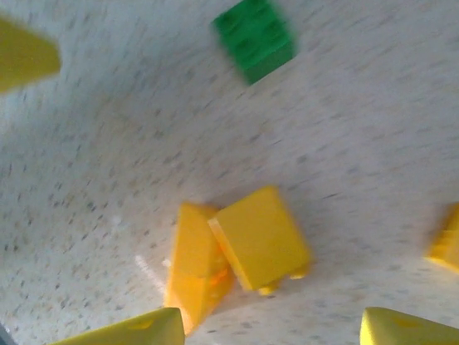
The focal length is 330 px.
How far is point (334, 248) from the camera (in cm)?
16.9
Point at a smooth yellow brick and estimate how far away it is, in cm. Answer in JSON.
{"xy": [262, 243], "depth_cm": 14.1}
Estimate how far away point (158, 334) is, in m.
0.07
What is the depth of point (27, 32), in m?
0.14
